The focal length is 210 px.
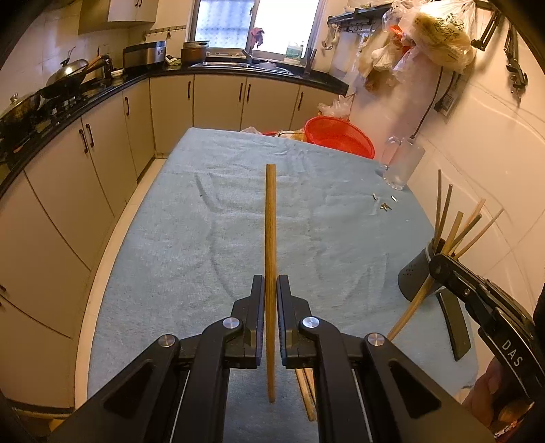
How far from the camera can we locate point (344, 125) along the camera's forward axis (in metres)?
0.92

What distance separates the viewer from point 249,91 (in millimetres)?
1219

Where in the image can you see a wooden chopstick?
[270,218]

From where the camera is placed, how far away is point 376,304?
286 mm

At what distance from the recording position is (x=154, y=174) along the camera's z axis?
1.44 m

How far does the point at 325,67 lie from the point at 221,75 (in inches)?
39.60

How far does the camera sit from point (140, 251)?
0.872ft

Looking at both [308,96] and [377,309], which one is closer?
[377,309]

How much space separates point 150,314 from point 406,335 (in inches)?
14.91

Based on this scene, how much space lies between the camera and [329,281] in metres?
0.30

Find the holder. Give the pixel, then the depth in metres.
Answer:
[414, 276], 0.282 metres

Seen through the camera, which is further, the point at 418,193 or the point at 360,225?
the point at 418,193

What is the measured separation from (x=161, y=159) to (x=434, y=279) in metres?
1.90

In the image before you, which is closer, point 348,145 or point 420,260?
point 420,260

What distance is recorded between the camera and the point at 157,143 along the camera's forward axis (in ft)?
4.82

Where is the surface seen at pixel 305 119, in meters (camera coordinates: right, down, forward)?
(0.257, -0.797, 1.396)

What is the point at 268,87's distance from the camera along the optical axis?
1203mm

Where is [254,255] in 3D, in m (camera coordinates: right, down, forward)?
(-0.024, 0.042, 0.306)

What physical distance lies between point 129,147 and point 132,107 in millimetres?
272

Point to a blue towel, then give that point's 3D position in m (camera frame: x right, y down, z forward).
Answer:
(211, 218), at (-0.097, -0.014, 0.335)
